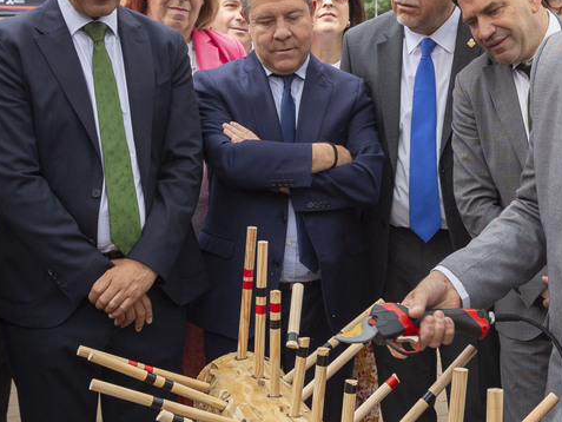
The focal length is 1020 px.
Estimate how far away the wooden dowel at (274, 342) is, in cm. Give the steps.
Endpoints: (275, 289), (274, 397)
True span ≈ 26.6 cm
Apparent span = √((275 − 274)² + (397 − 289)²) = 108 px
Depth = focal length × true span ÷ apparent span = 1020 × 26.6 ÷ 108 = 251.2 cm
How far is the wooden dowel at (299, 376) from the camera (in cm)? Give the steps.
Endpoints: (305, 336), (293, 417)
True span ≈ 19.2 cm
Apparent span = √((305 − 293)² + (417 − 336)²) = 82 px
Depth = focal length × true span ÷ apparent span = 1020 × 19.2 ÷ 82 = 238.8 cm
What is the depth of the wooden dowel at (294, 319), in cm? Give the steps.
Endpoints: (297, 282), (292, 349)
True span ≈ 16.2 cm
Apparent span = √((297 − 292)² + (349 − 282)²) = 67 px
Depth = focal length × true span ÷ apparent span = 1020 × 16.2 ÷ 67 = 246.6 cm
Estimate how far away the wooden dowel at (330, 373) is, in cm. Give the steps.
Endpoints: (302, 398), (360, 343)
True span ≈ 18.2 cm
Apparent span = √((360 − 302)² + (398 − 343)²) = 80 px
Depth = focal length × true span ÷ apparent span = 1020 × 18.2 ÷ 80 = 232.1 cm
